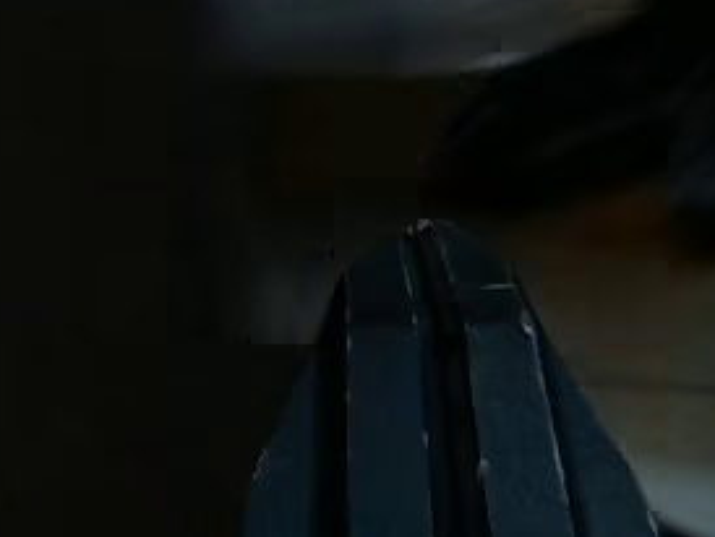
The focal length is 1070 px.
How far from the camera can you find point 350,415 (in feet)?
0.264

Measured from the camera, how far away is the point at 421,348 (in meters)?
0.085

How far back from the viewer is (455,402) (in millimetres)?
80

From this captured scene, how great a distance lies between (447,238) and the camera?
98 mm

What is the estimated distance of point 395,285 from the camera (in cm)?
9.3
